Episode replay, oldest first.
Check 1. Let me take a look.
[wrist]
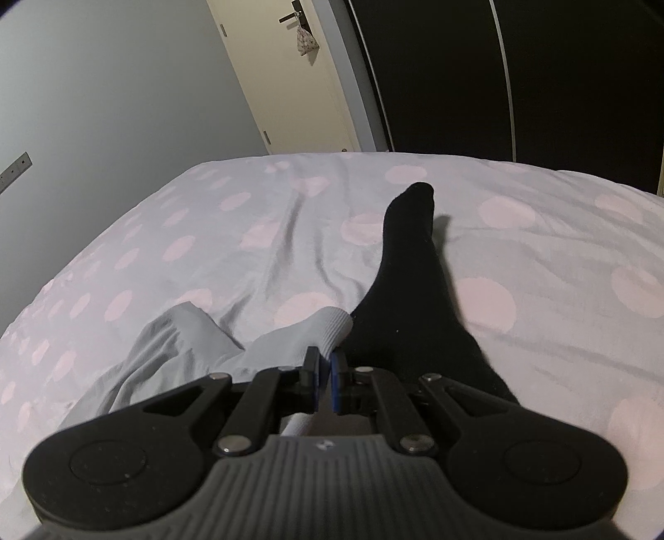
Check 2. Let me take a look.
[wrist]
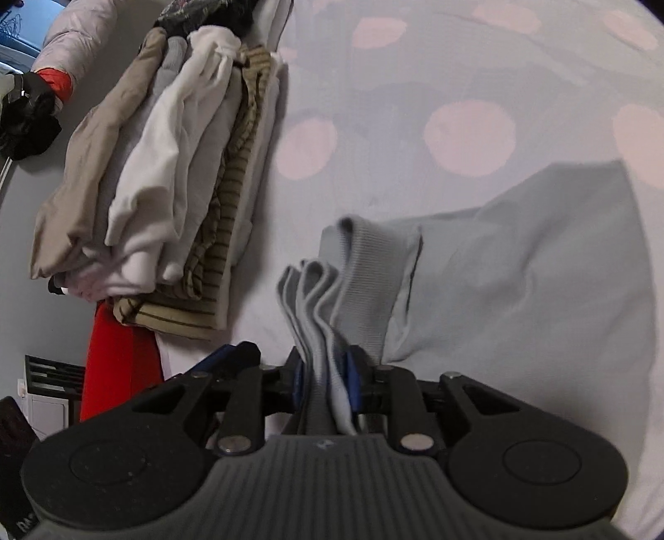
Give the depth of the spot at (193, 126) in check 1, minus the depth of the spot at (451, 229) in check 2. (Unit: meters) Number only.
1.522
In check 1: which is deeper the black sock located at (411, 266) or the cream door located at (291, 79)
cream door
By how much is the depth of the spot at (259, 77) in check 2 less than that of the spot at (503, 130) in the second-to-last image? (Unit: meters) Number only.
0.801
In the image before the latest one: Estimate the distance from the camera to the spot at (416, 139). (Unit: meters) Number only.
1.448
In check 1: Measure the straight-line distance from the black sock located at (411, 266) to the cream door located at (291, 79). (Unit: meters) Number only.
1.829
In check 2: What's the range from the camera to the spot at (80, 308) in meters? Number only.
1.020
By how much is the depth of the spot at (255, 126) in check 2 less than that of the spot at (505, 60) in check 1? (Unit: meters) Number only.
0.575
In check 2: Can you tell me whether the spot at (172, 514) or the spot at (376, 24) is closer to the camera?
spot at (172, 514)
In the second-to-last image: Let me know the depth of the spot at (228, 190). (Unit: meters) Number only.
0.641
